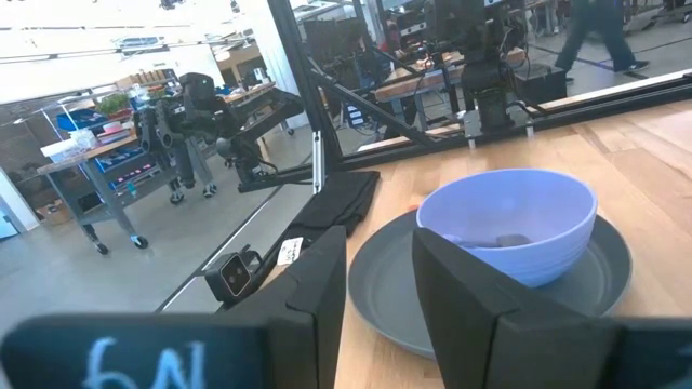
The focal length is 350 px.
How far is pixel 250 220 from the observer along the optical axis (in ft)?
10.260

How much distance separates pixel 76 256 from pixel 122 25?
120.85 inches

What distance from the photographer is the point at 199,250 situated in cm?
284.9

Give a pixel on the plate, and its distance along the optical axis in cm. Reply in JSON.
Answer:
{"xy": [378, 292], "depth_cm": 38.5}

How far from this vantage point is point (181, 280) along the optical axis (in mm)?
2463

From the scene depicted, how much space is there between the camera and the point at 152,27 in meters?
4.822

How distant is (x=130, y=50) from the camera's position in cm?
472.9

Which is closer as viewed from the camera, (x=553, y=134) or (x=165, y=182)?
(x=553, y=134)

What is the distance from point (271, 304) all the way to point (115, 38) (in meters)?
5.838

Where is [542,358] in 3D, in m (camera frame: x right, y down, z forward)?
(0.029, 0.025, 0.052)

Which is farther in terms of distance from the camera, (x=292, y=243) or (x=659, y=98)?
(x=659, y=98)

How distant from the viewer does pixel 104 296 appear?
2580 mm

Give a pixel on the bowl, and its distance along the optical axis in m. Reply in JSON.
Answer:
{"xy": [508, 222], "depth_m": 0.382}

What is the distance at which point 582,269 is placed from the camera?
316 mm

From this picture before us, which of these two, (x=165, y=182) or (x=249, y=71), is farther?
(x=249, y=71)

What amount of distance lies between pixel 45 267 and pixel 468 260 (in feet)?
15.496

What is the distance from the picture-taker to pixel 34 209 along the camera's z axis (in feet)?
12.913

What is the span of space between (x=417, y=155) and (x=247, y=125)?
43.1 cm

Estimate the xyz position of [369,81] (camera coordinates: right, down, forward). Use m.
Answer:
(0.130, -0.654, 2.065)
